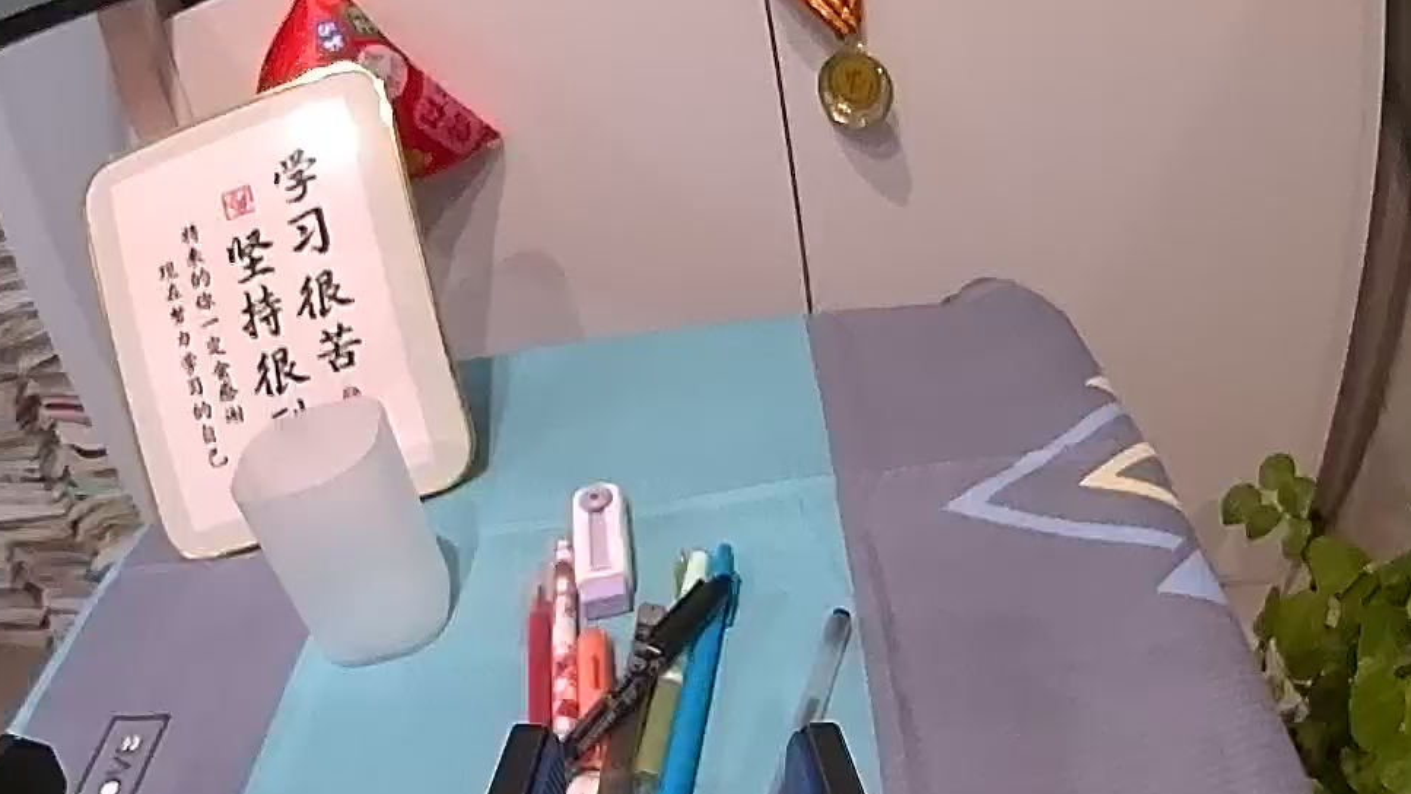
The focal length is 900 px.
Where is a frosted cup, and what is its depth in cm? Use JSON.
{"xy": [340, 532], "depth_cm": 33.9}
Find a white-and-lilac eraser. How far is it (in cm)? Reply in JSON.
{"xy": [598, 546], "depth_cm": 39.5}
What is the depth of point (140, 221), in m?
0.424
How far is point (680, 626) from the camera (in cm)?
34.2
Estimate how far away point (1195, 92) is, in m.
0.581
